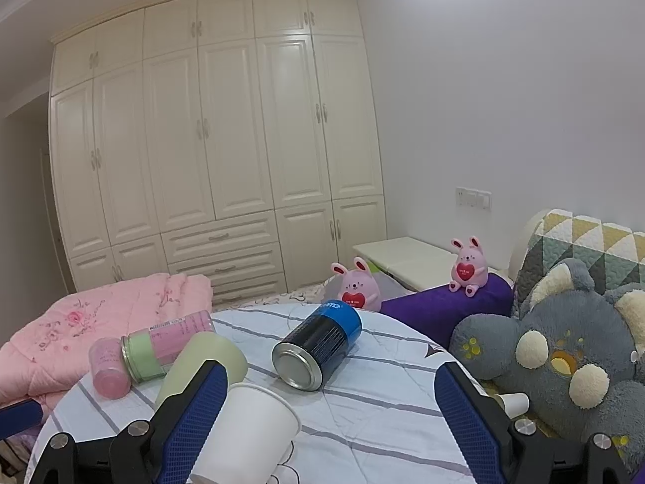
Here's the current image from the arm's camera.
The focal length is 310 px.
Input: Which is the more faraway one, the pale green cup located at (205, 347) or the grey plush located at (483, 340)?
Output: The grey plush
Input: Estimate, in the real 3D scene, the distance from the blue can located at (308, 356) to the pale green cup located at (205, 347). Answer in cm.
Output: 10.8 centimeters
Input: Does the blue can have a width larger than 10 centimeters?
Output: No
